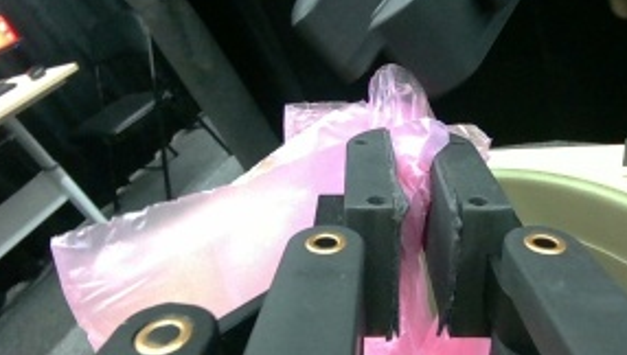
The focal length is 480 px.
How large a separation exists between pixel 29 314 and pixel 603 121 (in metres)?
2.10

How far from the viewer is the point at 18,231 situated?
1.95 meters

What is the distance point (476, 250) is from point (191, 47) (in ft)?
4.98

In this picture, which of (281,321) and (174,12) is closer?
(281,321)

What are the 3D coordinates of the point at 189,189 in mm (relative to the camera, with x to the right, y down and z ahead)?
(-540, 52, 2190)

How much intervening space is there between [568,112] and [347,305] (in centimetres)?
123.1

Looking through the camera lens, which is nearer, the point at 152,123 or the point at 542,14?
the point at 542,14

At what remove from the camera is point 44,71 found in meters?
1.76

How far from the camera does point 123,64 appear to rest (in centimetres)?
236.0

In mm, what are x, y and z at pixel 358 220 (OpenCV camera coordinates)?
(8, 7, 79)

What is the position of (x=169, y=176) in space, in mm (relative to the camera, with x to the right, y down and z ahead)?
(-676, -7, 2369)

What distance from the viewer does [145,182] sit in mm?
2400

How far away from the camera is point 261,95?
5.312 feet

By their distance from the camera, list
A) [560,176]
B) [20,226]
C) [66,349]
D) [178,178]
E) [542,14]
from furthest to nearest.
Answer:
[178,178] → [20,226] → [66,349] → [542,14] → [560,176]

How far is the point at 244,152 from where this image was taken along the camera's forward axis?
5.601ft

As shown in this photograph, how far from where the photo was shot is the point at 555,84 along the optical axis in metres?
1.08

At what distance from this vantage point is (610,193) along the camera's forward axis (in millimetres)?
180

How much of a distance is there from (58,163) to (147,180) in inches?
15.35

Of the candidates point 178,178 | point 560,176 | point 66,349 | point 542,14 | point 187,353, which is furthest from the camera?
point 178,178

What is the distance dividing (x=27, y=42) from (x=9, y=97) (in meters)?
0.56

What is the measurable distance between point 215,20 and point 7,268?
1.40 metres

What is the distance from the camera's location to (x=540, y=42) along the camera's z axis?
3.383ft
